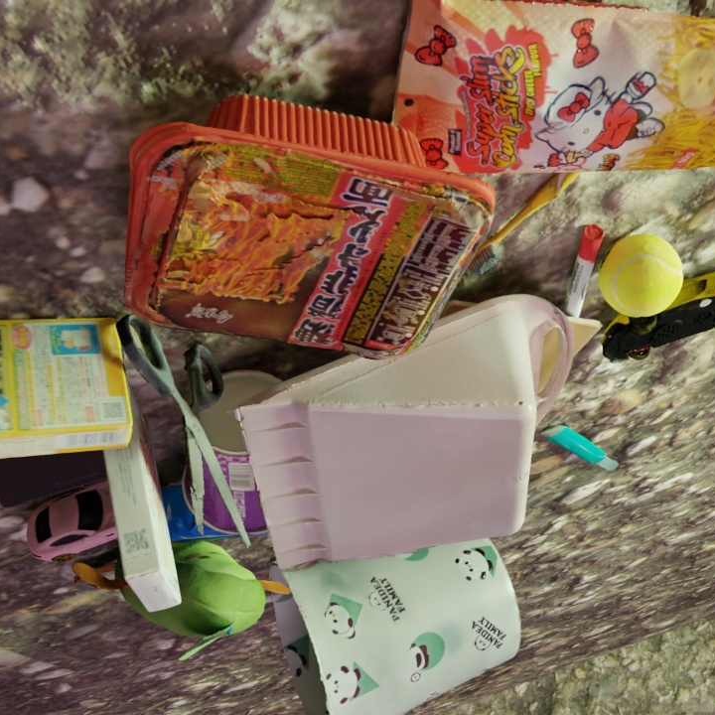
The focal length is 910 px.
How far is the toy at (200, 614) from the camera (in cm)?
89.0
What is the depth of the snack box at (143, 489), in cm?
66.9
